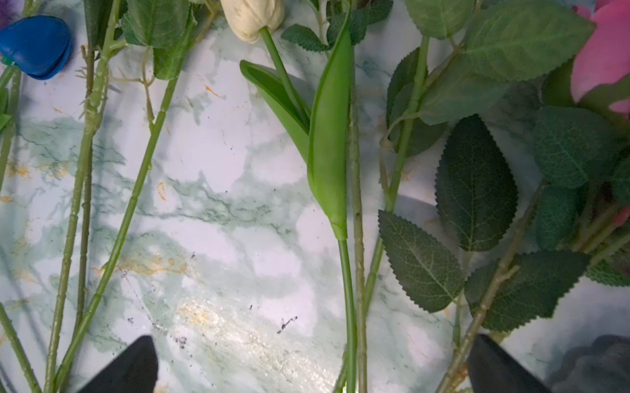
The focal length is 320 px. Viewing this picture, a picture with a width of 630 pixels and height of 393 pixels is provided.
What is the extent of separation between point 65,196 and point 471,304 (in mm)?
272

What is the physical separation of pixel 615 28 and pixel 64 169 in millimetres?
327

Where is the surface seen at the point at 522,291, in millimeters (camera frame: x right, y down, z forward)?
(98, 41, 162)

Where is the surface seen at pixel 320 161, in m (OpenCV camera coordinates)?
(0.003, -0.018, 0.169)

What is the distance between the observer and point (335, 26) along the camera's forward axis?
0.170m

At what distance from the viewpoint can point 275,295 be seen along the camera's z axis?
20.4cm

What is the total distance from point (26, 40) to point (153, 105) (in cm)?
9.3

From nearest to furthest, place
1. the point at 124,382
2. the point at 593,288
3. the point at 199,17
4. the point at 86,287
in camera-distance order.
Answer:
1. the point at 124,382
2. the point at 593,288
3. the point at 199,17
4. the point at 86,287

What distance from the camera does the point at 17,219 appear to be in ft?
0.768

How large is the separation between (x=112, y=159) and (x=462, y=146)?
0.226m

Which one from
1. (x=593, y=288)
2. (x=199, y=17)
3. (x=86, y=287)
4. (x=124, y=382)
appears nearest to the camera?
(x=124, y=382)

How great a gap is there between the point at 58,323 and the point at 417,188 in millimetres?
244

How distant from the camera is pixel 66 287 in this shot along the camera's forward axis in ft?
0.696

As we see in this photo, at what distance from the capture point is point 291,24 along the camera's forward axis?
196 millimetres

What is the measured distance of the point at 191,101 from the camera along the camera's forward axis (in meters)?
0.210

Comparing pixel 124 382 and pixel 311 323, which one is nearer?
pixel 124 382

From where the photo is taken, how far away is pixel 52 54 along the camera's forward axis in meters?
0.211

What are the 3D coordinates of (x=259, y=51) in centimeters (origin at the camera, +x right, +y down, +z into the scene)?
(-3.5, -8.8, 20.1)

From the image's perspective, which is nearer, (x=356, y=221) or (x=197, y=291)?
(x=356, y=221)

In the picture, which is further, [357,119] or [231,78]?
[231,78]

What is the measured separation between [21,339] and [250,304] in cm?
17.9

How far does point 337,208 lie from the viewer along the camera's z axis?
0.174 m

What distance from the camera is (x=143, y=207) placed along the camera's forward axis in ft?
0.716
